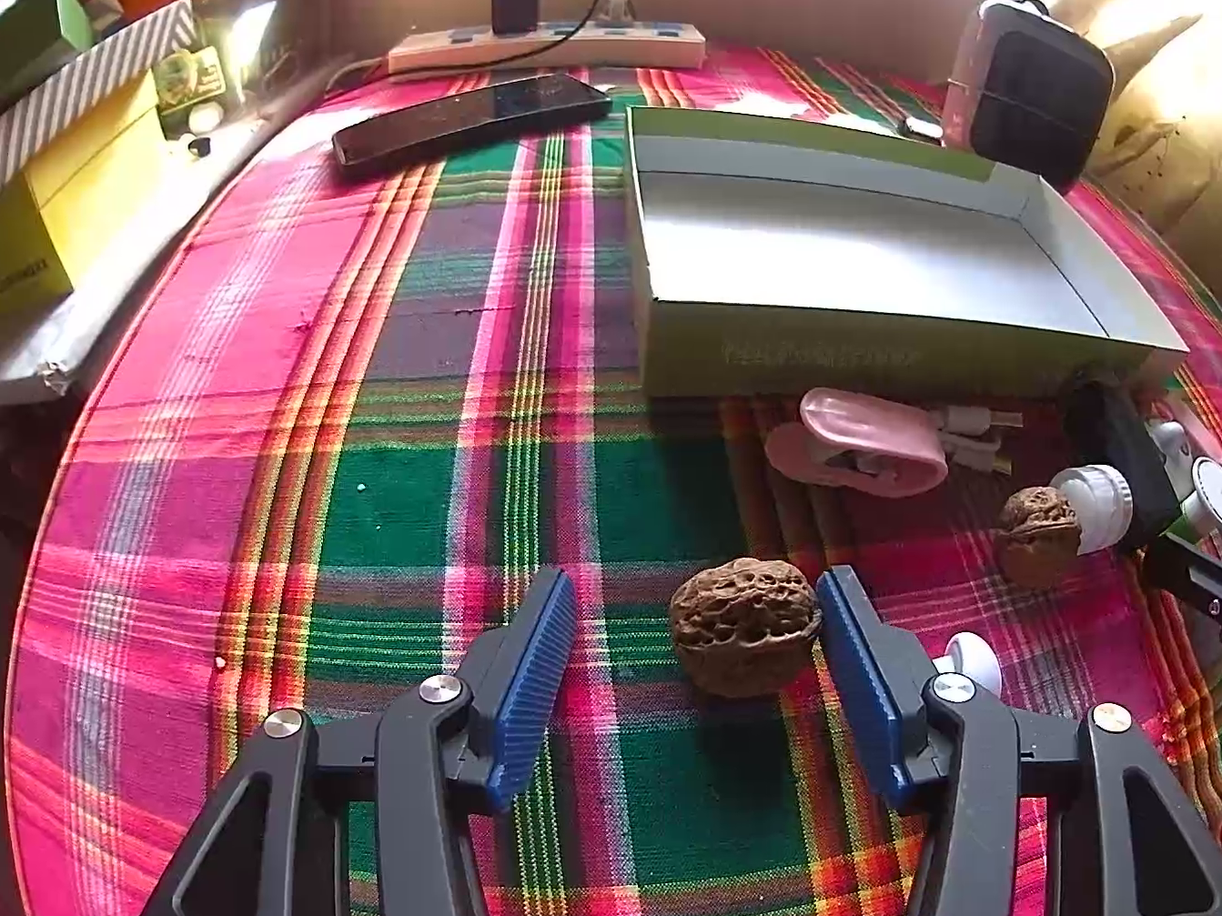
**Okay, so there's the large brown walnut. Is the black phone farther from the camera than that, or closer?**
farther

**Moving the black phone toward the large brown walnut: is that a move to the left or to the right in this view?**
right

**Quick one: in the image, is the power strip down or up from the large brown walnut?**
up

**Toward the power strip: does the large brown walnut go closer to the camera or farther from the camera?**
farther

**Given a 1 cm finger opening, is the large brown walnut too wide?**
yes

